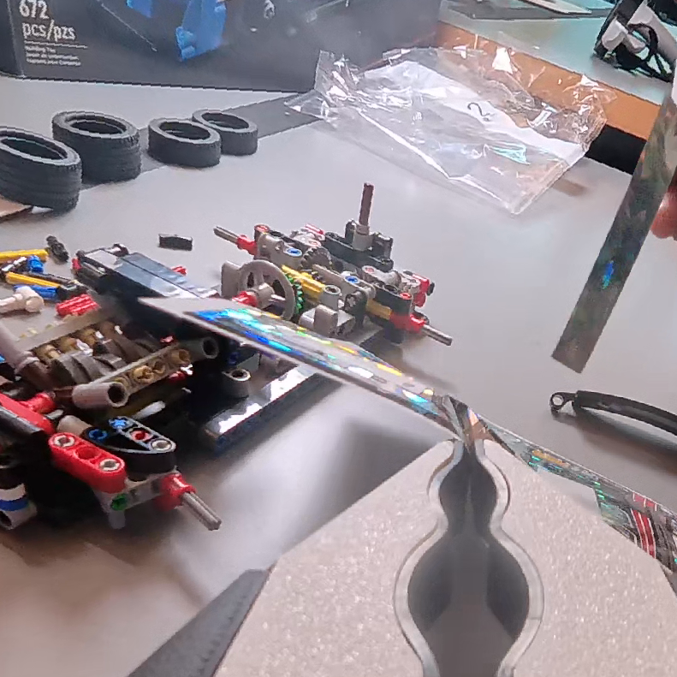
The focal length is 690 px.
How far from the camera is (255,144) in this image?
54.4cm

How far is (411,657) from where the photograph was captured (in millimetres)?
75

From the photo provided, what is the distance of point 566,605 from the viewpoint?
8.0 cm

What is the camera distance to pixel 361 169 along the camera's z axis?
0.566m

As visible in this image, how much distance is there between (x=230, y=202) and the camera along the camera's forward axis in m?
0.467

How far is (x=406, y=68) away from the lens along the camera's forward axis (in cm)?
69.5

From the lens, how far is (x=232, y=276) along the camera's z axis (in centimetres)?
33.1
